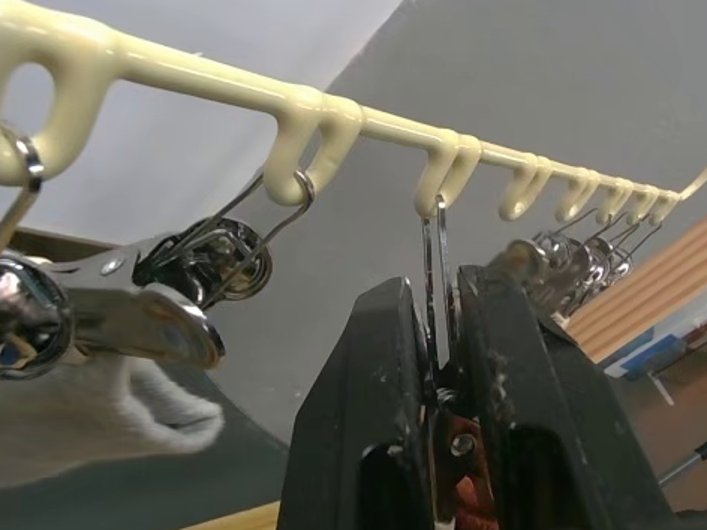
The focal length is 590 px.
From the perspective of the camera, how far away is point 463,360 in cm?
8.5

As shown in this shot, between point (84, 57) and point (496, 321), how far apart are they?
6.1 centimetres

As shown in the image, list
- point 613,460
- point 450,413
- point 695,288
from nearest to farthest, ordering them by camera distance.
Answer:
point 613,460 < point 450,413 < point 695,288

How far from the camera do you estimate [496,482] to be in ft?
0.209

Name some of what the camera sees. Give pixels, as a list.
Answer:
- light grey sock [66,412]

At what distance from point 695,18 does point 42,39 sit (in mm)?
707

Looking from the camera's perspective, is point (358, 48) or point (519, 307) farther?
point (358, 48)

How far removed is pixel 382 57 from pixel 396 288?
0.902 m

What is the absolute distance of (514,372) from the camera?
68 mm

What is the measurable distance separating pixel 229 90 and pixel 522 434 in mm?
62

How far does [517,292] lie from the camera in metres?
0.085

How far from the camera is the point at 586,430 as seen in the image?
6.3cm

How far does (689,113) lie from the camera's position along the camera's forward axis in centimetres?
58.9

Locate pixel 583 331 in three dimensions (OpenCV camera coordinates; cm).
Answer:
(19.3, 5.5, 48.4)

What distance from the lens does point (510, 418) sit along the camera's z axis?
2.47 inches

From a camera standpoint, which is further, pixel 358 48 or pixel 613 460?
pixel 358 48

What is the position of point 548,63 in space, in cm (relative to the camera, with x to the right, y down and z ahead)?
(25.1, -25.8, 73.8)

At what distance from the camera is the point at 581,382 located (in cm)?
6.9
